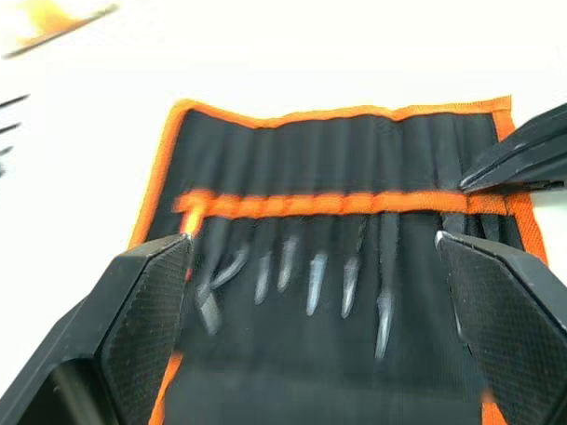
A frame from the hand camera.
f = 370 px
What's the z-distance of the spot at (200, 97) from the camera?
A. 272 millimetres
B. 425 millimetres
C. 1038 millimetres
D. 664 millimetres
A. 272 millimetres
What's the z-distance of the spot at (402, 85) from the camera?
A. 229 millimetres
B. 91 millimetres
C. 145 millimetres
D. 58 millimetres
A. 229 millimetres
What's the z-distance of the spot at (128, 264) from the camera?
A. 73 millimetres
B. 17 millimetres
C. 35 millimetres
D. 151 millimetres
A. 73 millimetres
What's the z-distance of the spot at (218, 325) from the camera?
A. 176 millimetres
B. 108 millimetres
A. 176 millimetres
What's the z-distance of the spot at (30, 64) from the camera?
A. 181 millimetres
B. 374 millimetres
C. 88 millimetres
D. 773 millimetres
B. 374 millimetres
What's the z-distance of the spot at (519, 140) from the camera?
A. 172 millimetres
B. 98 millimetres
A. 172 millimetres
